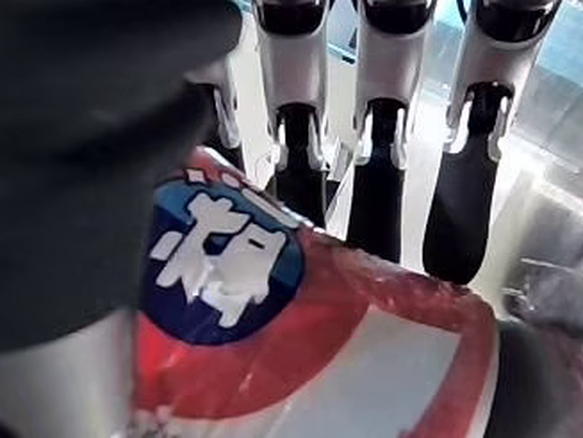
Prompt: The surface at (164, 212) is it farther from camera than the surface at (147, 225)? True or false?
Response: True

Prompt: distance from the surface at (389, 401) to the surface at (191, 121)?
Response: Roughly 5.9 cm in a straight line.

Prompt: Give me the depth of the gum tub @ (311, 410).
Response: Roughly 9.1 cm.

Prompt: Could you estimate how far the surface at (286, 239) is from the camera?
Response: Maybe 10.1 cm.

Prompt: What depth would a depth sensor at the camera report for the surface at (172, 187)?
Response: It's about 9.9 cm away.

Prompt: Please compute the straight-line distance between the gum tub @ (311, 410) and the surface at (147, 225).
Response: Straight line: 4.4 cm.

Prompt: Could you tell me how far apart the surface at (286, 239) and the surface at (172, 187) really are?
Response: Close to 2.3 cm.

